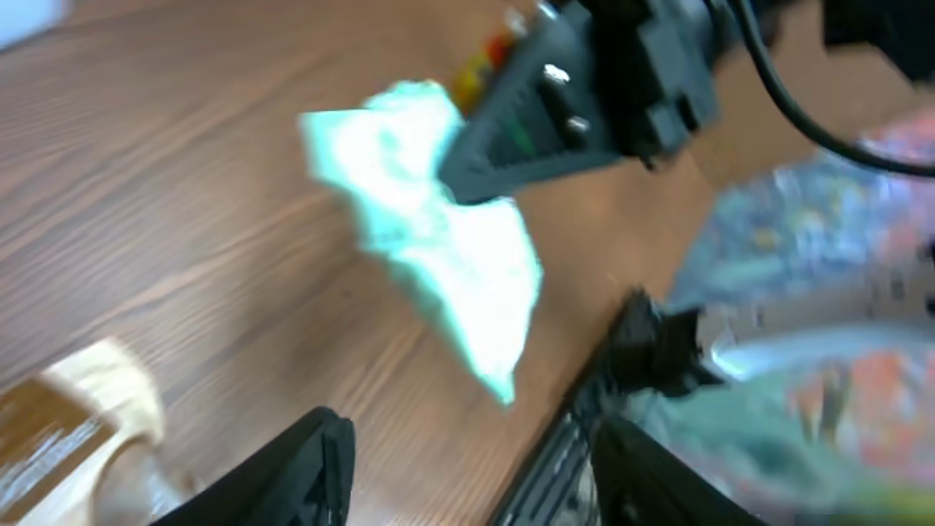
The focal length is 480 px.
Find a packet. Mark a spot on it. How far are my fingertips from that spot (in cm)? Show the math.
Where the fingertips would meet: pixel (464, 431), depth: about 9.5 cm
Packet: pixel (439, 271), depth: about 16.7 cm
Ahead = object depth - fingertip depth = 16.7 - 9.5 = 7.2 cm
Right of the fingertips: about -1.0 cm
Down from the fingertips: about -3.1 cm
Total distance = sqrt(ahead^2 + right^2 + down^2) = sqrt(7.2^2 + (-1.0)^2 + (-3.1)^2) = 7.9 cm
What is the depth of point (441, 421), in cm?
47.9
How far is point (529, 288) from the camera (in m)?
0.204
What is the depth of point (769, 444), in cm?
122.9
